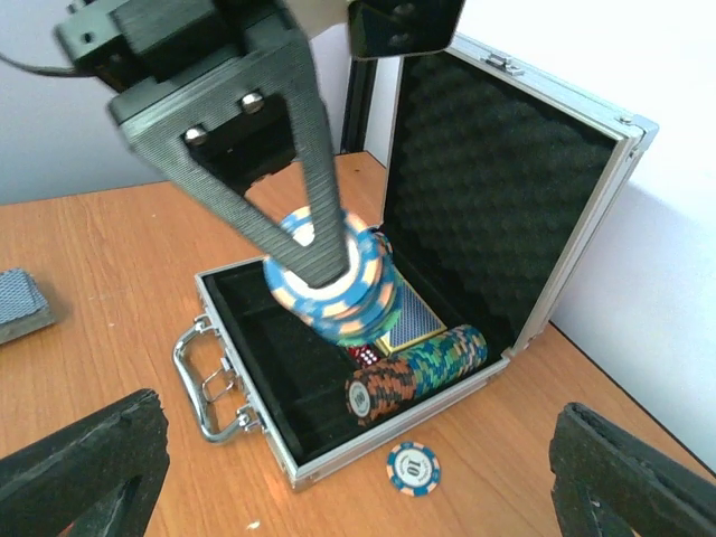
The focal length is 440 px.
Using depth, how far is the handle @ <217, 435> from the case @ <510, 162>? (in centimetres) It comes to 28.2 centimetres.
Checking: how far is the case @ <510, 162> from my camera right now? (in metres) About 0.308 metres from the camera.
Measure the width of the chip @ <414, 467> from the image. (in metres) I'd estimate 0.040 metres.
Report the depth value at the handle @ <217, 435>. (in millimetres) Maybe 306 millimetres.
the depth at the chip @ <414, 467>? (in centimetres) Close to 32.5 centimetres.
